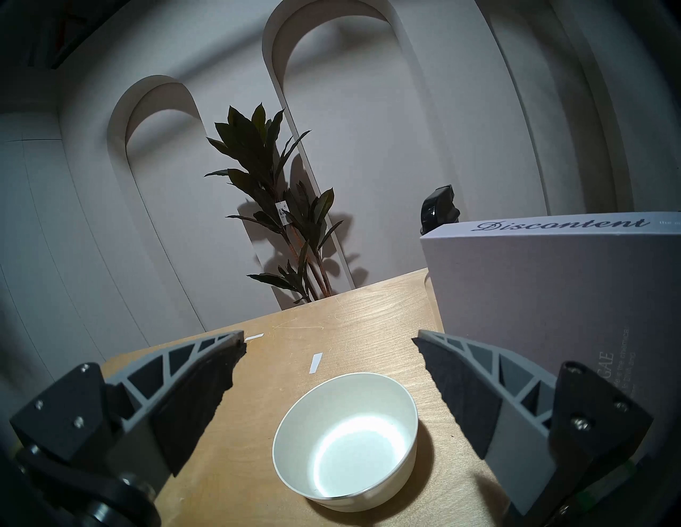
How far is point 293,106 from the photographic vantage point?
157.0 cm

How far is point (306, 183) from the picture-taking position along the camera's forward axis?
1491 millimetres

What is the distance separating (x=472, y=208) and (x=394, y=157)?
56.6 cm

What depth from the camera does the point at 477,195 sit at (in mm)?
1421

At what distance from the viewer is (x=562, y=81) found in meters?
1.33

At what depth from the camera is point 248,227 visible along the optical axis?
1.60 meters

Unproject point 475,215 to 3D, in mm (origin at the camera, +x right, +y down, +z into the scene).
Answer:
(820, -270, 1451)

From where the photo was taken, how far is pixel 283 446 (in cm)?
19.8

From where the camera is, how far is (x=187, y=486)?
0.22m

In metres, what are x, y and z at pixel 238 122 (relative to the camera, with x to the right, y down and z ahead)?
(-0.441, -0.641, 1.127)

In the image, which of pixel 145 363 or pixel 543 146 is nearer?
pixel 145 363

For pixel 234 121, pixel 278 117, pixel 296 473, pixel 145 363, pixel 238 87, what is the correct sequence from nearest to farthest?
pixel 145 363 < pixel 296 473 < pixel 234 121 < pixel 278 117 < pixel 238 87

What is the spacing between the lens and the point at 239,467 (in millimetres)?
233

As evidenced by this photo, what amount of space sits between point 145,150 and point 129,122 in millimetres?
284

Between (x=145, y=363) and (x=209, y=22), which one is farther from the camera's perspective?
(x=209, y=22)

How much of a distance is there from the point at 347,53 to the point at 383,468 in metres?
1.92

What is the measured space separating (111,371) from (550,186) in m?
2.42
